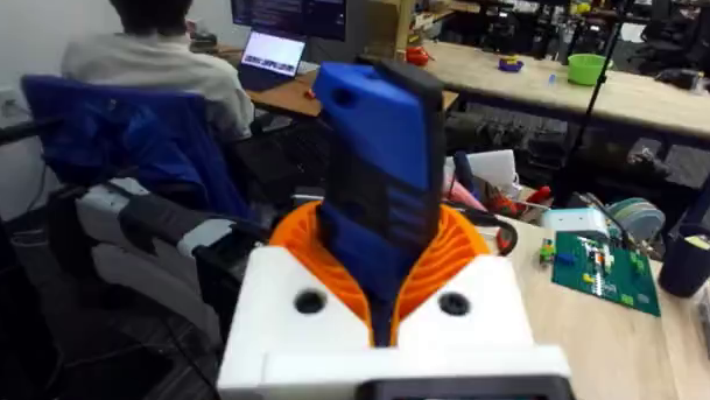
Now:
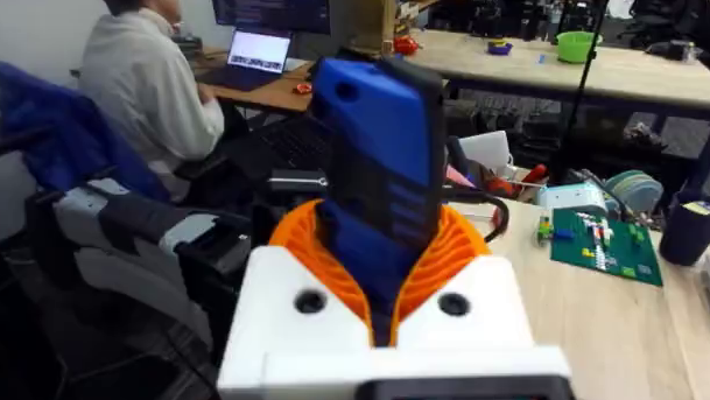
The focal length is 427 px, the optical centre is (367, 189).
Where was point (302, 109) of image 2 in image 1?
[314, 113]
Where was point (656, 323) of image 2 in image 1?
[652, 352]
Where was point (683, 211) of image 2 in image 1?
[685, 244]
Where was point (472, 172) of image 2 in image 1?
[478, 188]
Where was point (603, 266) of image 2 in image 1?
[602, 292]
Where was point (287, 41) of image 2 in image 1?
[302, 45]
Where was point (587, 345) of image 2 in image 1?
[582, 369]
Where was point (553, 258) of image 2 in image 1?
[553, 281]
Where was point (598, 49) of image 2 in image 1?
[608, 73]
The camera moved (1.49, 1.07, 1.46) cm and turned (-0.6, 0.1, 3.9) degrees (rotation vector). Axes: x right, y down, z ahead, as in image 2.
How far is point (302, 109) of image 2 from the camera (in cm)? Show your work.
In image 1: (314, 113)
Lens distortion: small
Corrected for the turn = (314, 113) rotated by (0.6, -0.1, -3.9) degrees = (308, 112)
Shift in x = 308 - 302 = 6 px, too small to triangulate
Depth: about 150.3 cm
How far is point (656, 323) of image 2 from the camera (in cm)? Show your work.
In image 1: (652, 352)
Lens distortion: small
Corrected for the turn = (652, 352) rotated by (0.6, -0.1, -3.9) degrees = (660, 327)
Shift in x = 660 - 656 = 4 px, too small to triangulate
Depth: about 57.2 cm
